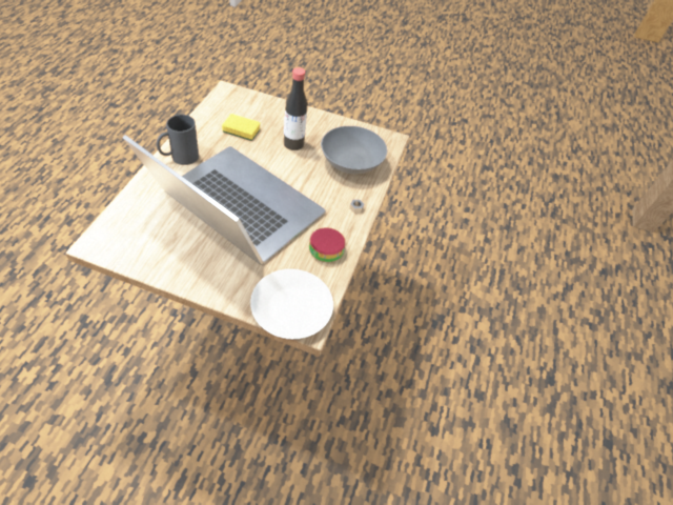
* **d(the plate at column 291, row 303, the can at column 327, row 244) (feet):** 0.6
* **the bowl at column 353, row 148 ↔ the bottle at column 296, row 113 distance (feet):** 0.7
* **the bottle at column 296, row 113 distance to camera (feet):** 4.5
